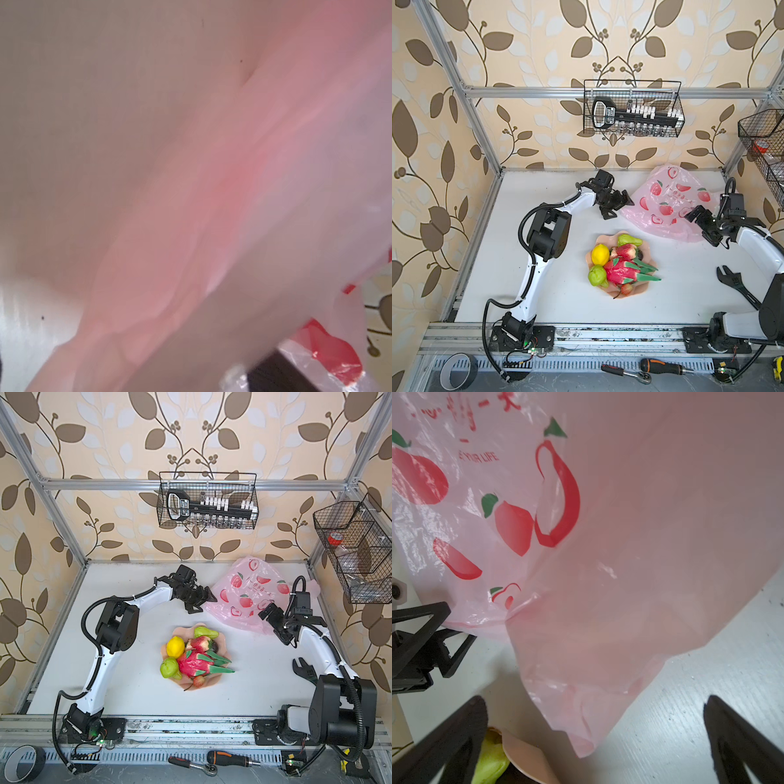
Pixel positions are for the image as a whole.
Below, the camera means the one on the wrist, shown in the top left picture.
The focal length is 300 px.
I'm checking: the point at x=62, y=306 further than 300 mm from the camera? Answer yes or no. no
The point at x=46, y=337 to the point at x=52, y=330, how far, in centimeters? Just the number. 0.3
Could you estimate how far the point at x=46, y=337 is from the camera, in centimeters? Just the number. 11.7
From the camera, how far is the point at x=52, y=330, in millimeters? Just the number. 120
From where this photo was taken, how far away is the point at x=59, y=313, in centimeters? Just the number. 12.0
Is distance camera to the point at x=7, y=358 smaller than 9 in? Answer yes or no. yes
